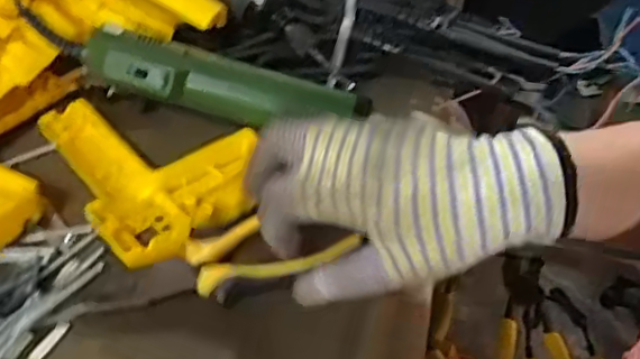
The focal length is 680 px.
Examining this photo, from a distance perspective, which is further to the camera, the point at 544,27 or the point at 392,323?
the point at 544,27

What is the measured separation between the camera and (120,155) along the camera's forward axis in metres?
0.43

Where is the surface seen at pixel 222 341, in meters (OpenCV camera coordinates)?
(-0.051, 0.086, 0.360)

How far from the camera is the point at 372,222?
13.11 inches

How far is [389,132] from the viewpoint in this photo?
349 millimetres

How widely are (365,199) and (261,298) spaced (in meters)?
0.09

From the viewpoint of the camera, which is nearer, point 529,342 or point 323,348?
point 323,348

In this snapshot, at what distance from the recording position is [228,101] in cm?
44.8

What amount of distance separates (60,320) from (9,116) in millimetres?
177

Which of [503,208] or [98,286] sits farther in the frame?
[98,286]

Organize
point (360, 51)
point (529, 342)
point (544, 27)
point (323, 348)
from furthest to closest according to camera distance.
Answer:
point (529, 342)
point (544, 27)
point (360, 51)
point (323, 348)

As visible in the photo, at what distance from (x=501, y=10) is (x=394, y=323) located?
30.77 inches

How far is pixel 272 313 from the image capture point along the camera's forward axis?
0.37 m

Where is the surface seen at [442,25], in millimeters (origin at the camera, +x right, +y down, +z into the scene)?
(95, -119, 522)

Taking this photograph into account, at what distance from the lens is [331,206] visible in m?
0.34

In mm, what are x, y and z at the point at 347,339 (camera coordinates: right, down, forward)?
(15, 85, 361)

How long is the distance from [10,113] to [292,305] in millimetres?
255

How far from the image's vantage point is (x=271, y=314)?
36.6 cm

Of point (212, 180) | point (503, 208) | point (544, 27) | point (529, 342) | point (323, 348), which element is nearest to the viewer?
point (503, 208)

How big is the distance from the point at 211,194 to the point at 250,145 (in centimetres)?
4.3

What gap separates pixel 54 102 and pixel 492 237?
1.058ft

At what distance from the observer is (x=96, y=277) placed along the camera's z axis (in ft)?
1.27

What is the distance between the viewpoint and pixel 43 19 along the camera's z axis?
42.9 cm
